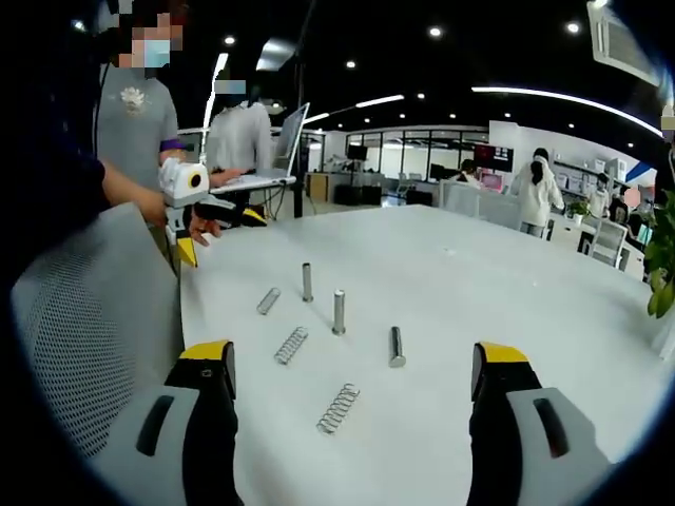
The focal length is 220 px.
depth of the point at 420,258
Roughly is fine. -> 0.51 m.
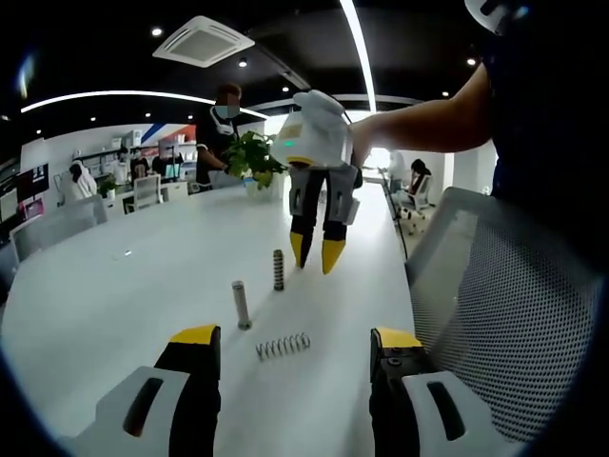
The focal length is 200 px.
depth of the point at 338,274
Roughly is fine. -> 0.32 m.
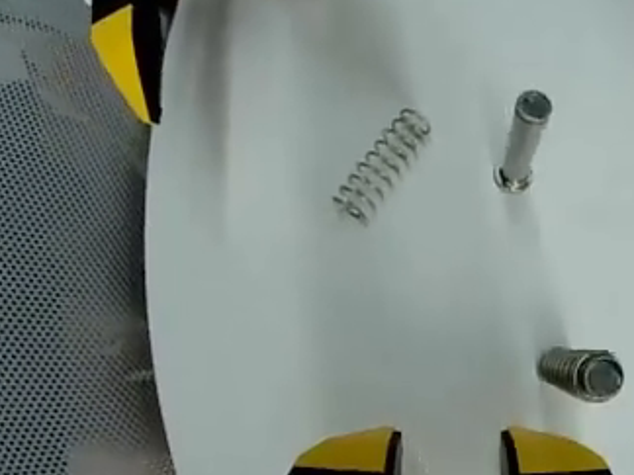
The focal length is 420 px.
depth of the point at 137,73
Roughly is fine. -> 0.14 m.
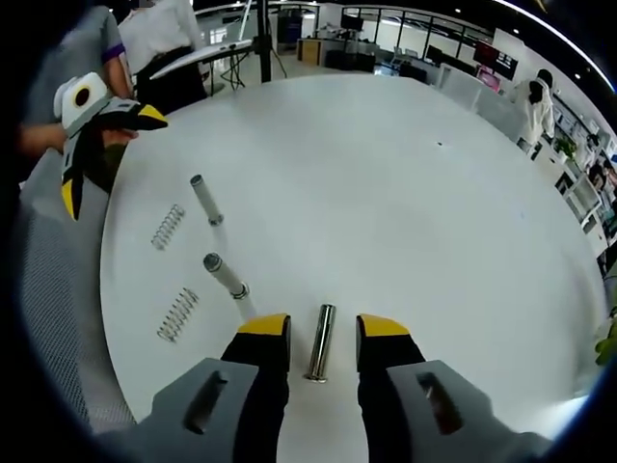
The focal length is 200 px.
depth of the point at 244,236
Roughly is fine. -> 0.18 m.
